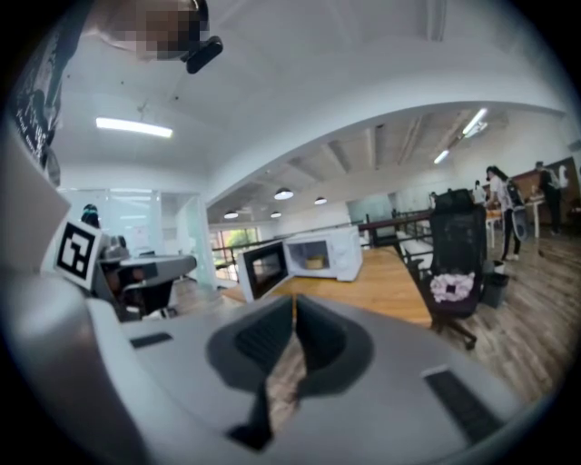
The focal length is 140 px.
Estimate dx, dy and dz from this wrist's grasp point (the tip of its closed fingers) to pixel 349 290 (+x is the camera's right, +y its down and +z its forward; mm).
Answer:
(254, 209, 433)

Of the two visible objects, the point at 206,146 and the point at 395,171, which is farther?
the point at 395,171

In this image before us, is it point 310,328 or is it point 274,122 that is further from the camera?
point 274,122

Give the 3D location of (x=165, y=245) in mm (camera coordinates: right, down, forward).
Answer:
(-4387, 559, 3714)

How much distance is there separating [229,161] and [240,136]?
536 mm

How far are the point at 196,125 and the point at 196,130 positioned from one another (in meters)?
0.140

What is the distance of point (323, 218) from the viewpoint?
224.84 inches

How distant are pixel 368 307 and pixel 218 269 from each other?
4.431 m

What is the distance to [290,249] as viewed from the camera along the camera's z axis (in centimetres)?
87.0

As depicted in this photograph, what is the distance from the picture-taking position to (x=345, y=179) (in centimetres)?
524.1

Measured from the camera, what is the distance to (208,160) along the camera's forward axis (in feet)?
9.922

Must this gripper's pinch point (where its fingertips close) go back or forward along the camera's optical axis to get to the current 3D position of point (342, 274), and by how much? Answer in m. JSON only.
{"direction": "forward", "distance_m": 0.514}

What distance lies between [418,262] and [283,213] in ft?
19.000

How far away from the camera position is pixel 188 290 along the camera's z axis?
2.814 m

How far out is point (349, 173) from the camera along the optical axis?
16.860 ft

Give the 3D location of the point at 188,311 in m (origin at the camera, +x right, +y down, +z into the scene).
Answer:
(-1.740, 1.361, 1.757)

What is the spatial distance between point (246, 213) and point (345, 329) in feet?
20.857

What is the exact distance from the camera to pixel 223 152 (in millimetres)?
2607

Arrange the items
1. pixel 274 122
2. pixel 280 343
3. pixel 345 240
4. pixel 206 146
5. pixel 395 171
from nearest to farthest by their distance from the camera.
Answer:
pixel 280 343 < pixel 345 240 < pixel 274 122 < pixel 206 146 < pixel 395 171

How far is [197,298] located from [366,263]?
10.050 ft

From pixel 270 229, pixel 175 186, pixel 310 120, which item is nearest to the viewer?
pixel 310 120

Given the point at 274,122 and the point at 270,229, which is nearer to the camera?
the point at 274,122

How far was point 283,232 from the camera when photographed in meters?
6.296

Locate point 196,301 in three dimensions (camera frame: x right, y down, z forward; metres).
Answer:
(-1.833, 1.382, 2.117)

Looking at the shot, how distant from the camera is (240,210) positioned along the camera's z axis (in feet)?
19.098

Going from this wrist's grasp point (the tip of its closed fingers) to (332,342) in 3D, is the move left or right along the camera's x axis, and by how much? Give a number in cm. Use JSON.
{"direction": "right", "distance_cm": 3.0}

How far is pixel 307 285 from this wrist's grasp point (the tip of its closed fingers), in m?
0.635
